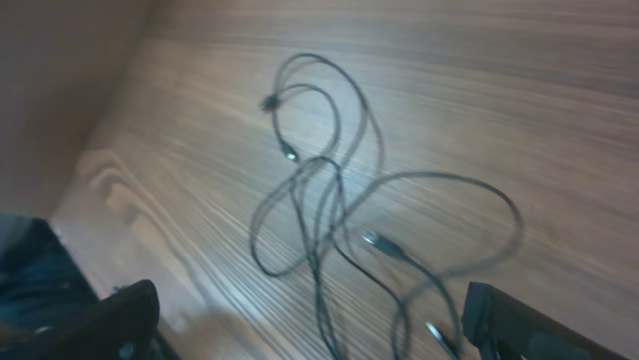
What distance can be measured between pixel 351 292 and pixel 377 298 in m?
0.031

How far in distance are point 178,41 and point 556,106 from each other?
0.698 meters

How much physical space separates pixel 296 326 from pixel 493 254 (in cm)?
23.4

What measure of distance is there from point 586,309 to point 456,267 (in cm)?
10.1

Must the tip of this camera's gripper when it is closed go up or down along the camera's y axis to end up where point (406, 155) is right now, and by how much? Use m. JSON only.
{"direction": "up", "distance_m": 0.062}

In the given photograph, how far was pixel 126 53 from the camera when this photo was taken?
2.640 feet

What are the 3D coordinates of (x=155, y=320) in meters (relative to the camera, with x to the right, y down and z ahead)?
(-0.047, 0.041, 0.094)

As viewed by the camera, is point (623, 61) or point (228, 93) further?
point (228, 93)

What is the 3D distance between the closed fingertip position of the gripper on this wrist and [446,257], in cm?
26.6

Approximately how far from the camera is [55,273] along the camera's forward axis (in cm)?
182.5

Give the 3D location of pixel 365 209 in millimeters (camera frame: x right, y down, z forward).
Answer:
(58, 35, 379)

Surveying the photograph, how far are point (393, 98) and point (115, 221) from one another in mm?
585

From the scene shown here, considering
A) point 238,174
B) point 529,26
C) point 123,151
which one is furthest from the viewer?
point 123,151

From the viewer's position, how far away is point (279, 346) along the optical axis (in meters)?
0.391

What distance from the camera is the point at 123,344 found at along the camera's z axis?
0.080 m

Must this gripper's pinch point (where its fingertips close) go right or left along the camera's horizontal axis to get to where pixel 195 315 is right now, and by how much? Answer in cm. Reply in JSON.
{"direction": "left", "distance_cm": 17.8}

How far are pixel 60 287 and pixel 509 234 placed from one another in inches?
92.63

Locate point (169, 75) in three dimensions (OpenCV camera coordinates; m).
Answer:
(-0.311, -0.220, 0.682)

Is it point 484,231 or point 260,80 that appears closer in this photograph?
point 484,231

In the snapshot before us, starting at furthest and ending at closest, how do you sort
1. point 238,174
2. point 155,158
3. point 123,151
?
point 123,151
point 155,158
point 238,174

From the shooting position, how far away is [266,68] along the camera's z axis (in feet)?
1.743

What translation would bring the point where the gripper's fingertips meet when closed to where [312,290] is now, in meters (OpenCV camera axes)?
(-0.005, 0.098, 0.293)

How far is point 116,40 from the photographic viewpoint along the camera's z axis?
2.557ft

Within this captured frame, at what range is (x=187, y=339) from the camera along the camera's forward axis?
0.469 meters

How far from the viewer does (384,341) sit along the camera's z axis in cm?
33.2

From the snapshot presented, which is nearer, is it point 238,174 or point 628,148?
point 628,148

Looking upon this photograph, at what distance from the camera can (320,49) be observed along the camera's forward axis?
0.480 m
